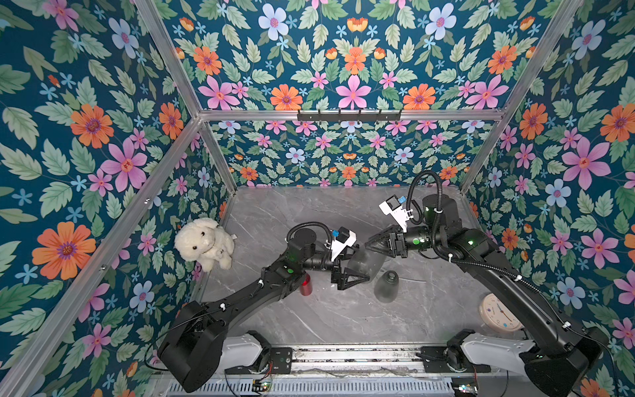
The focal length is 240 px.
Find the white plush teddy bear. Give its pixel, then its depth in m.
(203, 241), 0.836 m
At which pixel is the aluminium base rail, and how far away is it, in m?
(294, 362), 0.762 m
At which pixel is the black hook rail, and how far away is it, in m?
(319, 117), 0.943 m
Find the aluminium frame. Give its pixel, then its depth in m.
(65, 308), 0.479 m
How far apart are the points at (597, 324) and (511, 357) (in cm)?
36.2
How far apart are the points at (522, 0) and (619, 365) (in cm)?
100.7
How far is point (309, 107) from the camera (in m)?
0.94
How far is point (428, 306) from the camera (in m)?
0.86
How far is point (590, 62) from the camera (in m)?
0.66
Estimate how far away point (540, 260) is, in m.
0.82
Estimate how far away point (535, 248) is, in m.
0.85
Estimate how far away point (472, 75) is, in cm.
85.1
